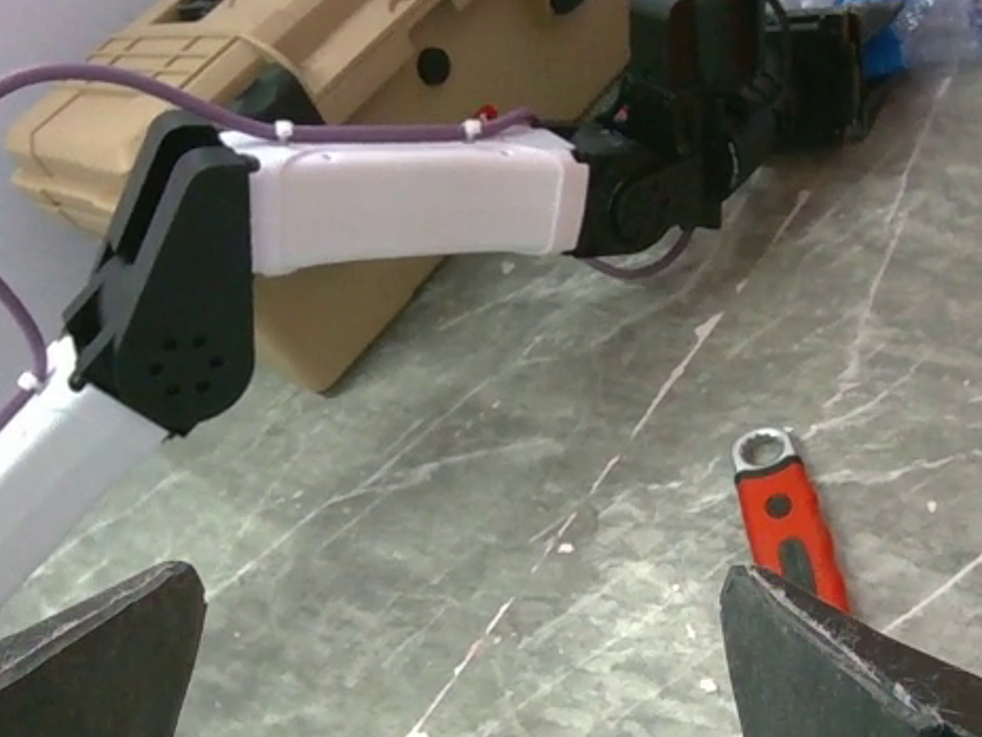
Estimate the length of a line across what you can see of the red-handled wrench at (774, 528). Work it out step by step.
Actual size ≈ 3.4 cm
Edge pixels: (748, 537), (821, 515)
Size in pixels = sqrt((821 - 748)^2 + (537 - 515)^2) = 76 px
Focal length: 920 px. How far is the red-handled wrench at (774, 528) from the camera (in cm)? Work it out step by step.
Distance = focal length * actual size / size in pixels = 920 * 3.4 / 76 = 41.2 cm
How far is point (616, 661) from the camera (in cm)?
43.5
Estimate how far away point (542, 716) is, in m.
0.434
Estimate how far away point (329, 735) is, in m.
0.477
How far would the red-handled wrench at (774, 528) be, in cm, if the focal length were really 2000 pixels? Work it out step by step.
Distance = focal length * actual size / size in pixels = 2000 * 3.4 / 76 = 89.5 cm
